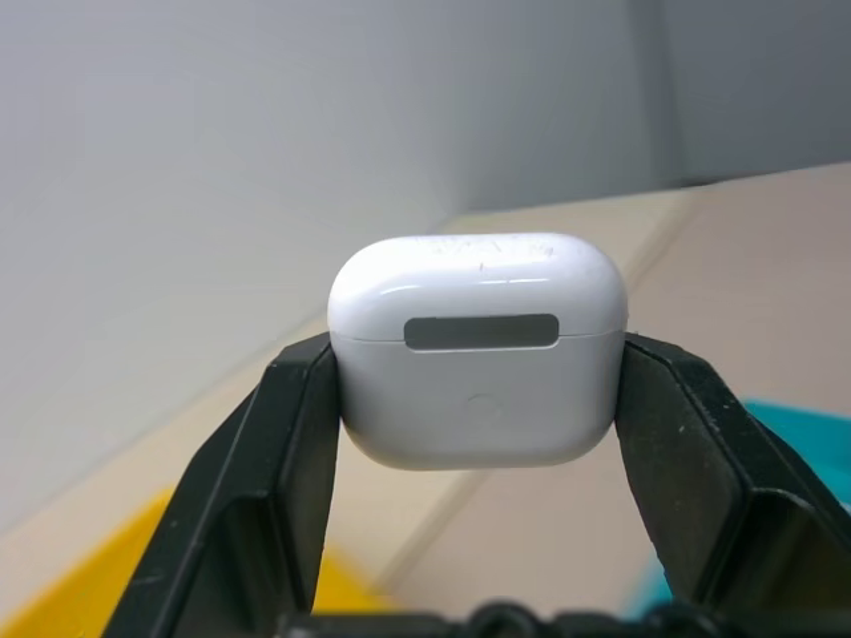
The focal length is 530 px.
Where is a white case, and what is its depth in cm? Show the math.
Location: (478, 352)
Opposite edges: (336, 355), (621, 347)
Span in the image = √((621 − 336)² + (355 − 347)²) = 285 px
Real span ≈ 4.7 cm
Depth = focal length × real span / span in the image = 530 × 4.7 / 285 = 8.7 cm
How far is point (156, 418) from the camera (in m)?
0.567
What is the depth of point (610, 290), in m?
0.084
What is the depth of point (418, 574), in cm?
27.7
